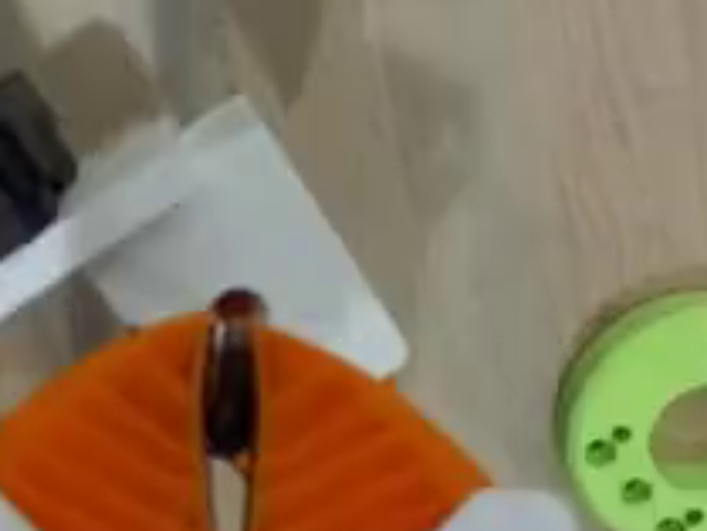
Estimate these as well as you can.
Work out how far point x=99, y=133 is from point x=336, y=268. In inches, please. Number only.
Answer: 7.0
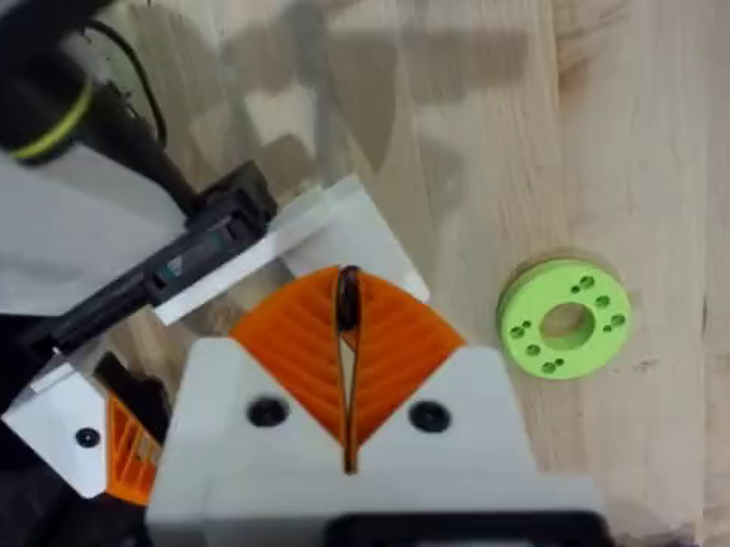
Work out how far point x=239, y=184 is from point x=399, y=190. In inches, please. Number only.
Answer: 7.8
